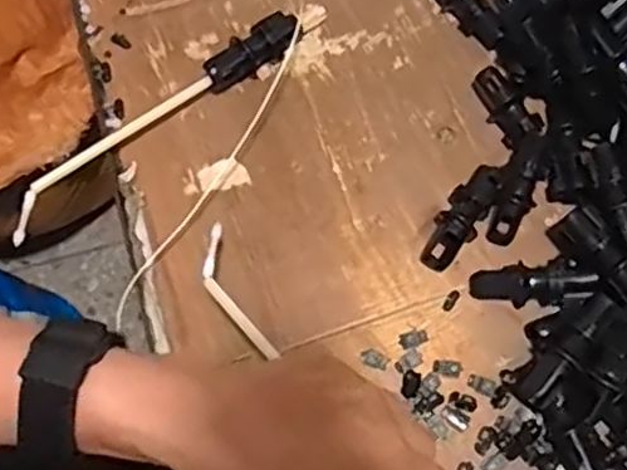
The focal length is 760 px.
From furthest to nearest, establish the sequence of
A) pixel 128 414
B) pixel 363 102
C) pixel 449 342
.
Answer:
pixel 363 102 → pixel 449 342 → pixel 128 414

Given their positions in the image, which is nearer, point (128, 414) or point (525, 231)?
point (128, 414)

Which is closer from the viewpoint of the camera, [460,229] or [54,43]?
[460,229]

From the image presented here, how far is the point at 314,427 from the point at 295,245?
15.7 centimetres

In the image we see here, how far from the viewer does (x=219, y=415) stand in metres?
0.284

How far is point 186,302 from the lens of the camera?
433 millimetres

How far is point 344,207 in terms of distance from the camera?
44.6cm

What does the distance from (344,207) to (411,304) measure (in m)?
0.069

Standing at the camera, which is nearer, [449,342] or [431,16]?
[449,342]

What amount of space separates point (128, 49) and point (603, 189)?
295mm

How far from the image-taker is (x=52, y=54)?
0.766 metres

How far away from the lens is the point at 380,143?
0.460 meters

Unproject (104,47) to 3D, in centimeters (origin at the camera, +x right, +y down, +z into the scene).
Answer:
(-12.8, -11.6, 47.7)

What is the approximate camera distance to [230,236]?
1.440ft

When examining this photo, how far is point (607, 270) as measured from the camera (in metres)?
0.391

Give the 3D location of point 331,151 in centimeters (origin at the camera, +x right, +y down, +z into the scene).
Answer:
(1.1, -5.0, 45.7)

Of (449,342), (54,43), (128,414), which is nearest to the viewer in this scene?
(128,414)

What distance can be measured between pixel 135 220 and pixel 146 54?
0.107 m

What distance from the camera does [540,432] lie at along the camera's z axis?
0.400 m

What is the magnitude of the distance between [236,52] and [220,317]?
15.7 centimetres

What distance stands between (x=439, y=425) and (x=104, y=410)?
194 millimetres

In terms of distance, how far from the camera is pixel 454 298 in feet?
1.410

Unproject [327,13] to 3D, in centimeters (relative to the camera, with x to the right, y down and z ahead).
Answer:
(0.9, -14.2, 48.3)
